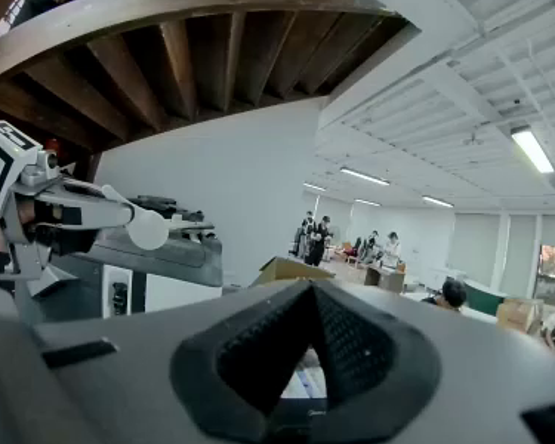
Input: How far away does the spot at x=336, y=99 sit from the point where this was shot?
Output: approx. 180.1 cm
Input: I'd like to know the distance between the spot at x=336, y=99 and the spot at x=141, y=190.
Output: approx. 189.0 cm
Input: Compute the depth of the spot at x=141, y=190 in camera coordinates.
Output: approx. 172.6 cm
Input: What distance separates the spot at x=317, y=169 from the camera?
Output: approx. 507.5 cm
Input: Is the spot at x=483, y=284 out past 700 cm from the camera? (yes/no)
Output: no
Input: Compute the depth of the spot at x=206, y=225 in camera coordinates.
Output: approx. 89.7 cm
